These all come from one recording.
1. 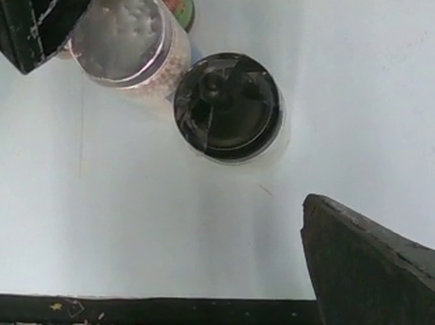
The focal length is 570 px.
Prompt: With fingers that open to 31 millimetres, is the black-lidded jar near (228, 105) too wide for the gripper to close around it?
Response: Yes

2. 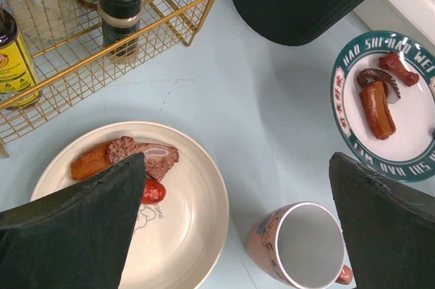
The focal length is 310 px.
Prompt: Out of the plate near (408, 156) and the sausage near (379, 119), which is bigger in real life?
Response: The plate

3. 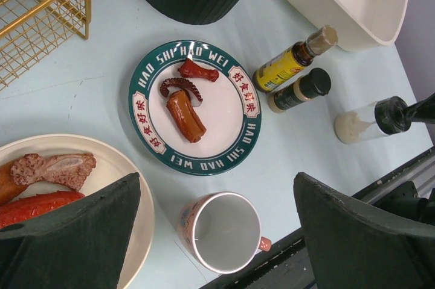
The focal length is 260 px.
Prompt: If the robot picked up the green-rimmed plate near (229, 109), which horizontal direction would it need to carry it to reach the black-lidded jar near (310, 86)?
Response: Right

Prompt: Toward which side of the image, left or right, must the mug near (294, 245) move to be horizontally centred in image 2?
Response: Left

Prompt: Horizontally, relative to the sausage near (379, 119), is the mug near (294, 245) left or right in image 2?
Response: Left

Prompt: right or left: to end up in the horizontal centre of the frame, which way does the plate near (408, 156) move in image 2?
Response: Left

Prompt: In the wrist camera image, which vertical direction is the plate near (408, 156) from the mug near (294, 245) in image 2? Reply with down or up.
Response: Up

